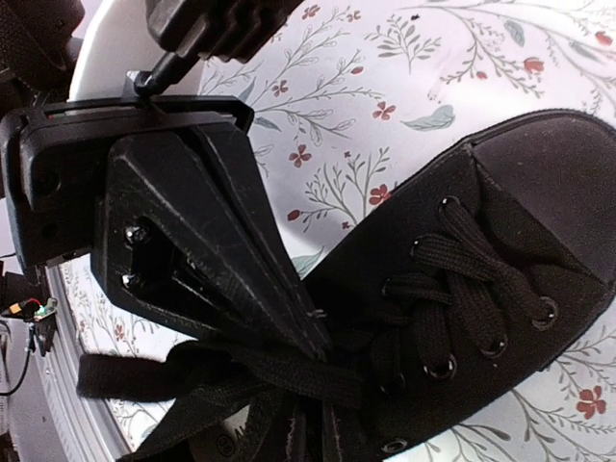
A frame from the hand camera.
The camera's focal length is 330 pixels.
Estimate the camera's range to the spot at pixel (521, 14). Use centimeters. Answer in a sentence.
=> The estimated depth of the spot at pixel (521, 14) from the camera is 13.5 centimeters.
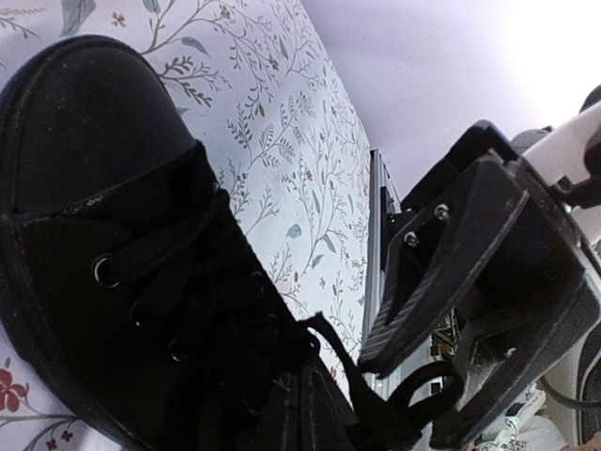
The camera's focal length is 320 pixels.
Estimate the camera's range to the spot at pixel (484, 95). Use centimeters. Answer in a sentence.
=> The estimated depth of the spot at pixel (484, 95) from the camera is 54.5 centimeters.
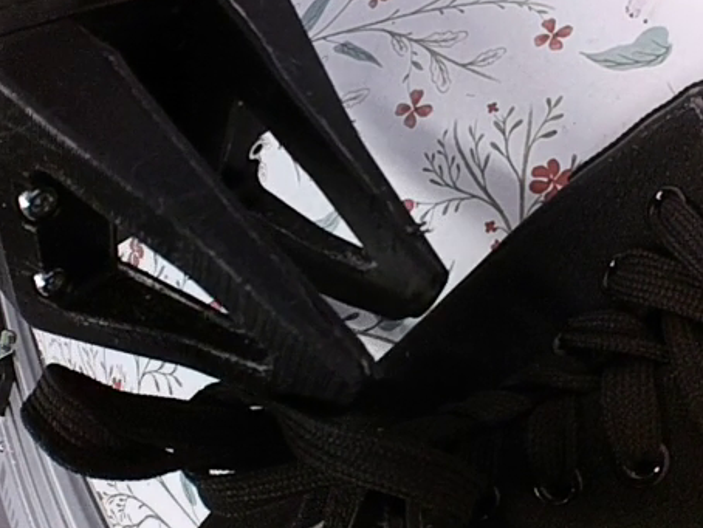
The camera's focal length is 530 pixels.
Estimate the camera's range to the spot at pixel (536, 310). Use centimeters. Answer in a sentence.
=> The estimated depth of the spot at pixel (536, 310) from the camera is 10.5 centimeters.
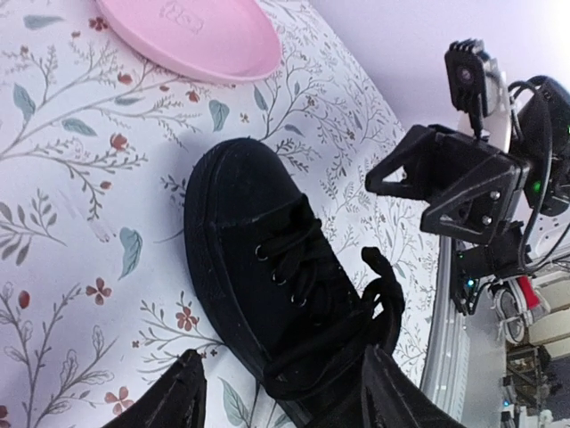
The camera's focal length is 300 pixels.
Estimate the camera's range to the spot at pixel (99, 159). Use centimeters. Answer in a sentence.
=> The estimated depth of the spot at pixel (99, 159) from the camera is 14.9 centimeters.
